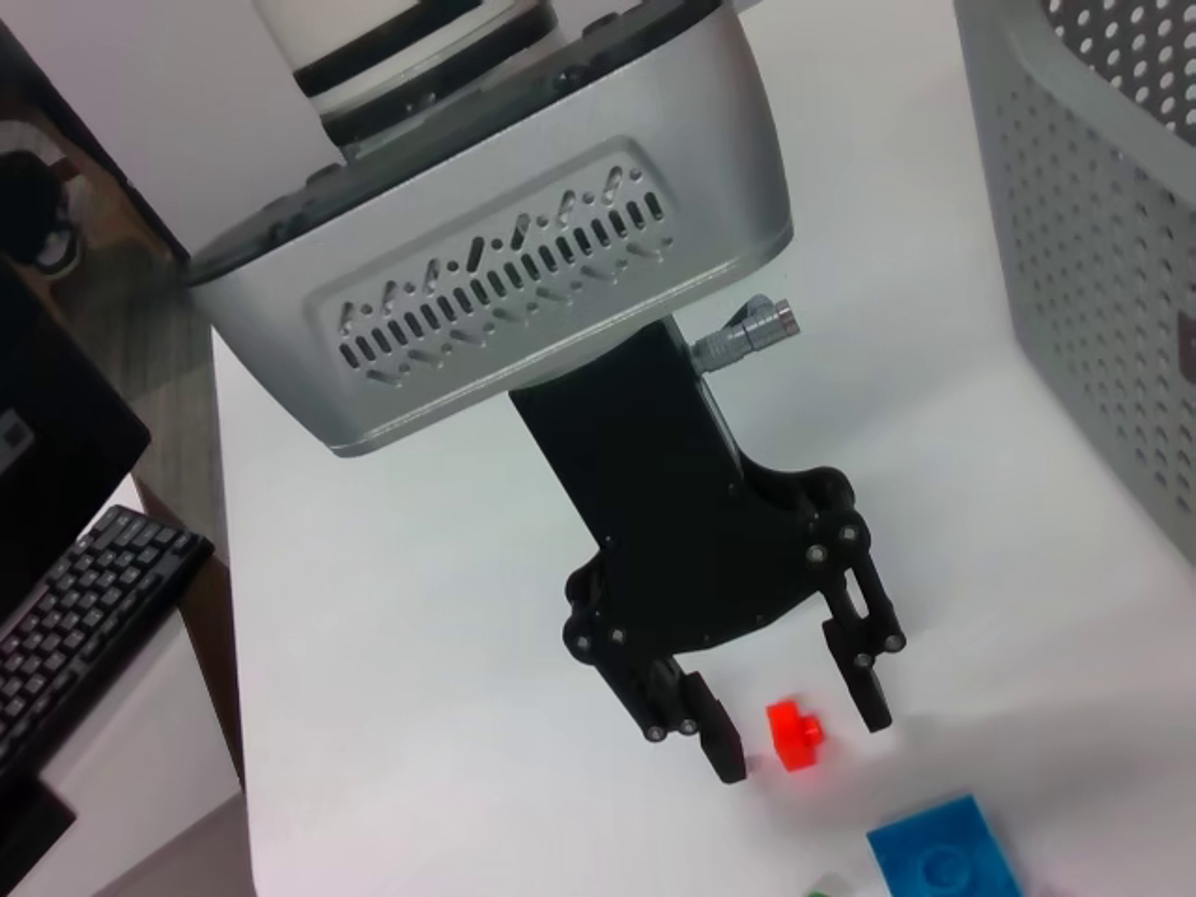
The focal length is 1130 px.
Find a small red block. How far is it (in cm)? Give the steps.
Position in the image: (800, 735)
Opposite edges: (772, 741), (821, 724)
Span in the image = sqrt((821 - 772)^2 + (741 - 724)^2) = 52 px
Physical span: about 1.7 cm
Depth = focal length * physical span / span in the image = 1130 * 1.7 / 52 = 36.9 cm
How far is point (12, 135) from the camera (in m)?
2.192
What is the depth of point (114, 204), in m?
2.338
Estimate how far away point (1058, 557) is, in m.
0.360
